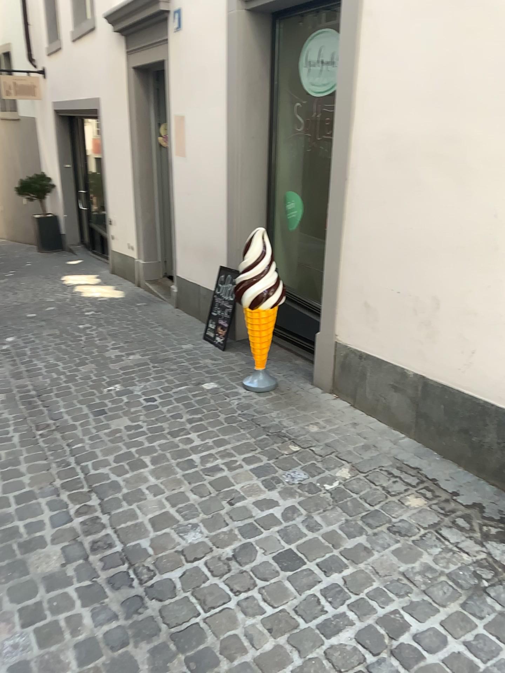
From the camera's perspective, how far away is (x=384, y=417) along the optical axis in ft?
9.36

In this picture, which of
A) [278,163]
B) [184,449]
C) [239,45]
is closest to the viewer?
[184,449]

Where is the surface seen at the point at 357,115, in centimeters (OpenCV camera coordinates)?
(50, -105, 269)

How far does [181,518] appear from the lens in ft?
7.11

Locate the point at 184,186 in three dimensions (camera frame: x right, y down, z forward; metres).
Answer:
(-0.62, -1.31, 4.97)

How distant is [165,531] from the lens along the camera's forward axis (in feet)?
6.88

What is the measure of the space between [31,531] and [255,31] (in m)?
3.28

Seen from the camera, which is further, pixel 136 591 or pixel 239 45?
pixel 239 45

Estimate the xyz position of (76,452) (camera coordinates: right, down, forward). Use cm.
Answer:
(-84, 56, 267)

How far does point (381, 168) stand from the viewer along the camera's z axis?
260cm

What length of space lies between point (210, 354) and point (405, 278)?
1810 mm

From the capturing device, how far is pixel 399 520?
210 cm

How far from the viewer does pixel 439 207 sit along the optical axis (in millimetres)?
2324

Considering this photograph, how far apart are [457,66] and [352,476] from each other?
5.54 feet

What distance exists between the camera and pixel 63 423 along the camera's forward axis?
9.84 feet

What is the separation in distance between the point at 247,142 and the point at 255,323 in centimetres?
143

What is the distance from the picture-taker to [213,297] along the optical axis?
14.2 feet

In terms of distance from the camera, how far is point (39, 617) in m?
1.72

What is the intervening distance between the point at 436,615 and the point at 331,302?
178cm

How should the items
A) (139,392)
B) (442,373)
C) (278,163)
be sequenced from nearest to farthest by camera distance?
(442,373) → (139,392) → (278,163)

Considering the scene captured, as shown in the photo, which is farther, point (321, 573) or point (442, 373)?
point (442, 373)

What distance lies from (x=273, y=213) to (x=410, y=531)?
9.05ft
